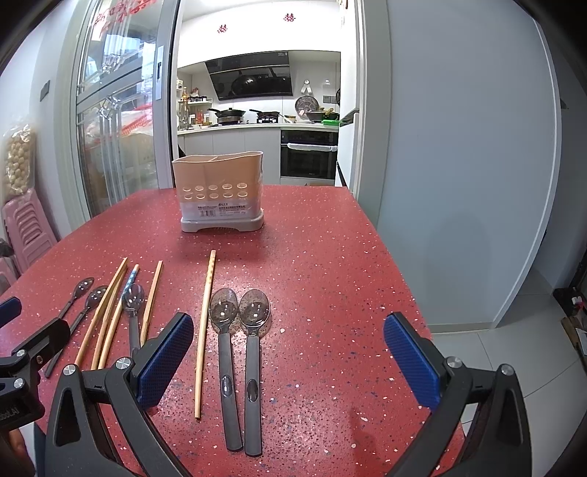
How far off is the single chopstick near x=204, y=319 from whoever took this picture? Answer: 207 millimetres.
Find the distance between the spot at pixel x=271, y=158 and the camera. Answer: 1991 millimetres.
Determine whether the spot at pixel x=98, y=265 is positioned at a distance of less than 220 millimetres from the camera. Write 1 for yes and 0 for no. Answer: 0
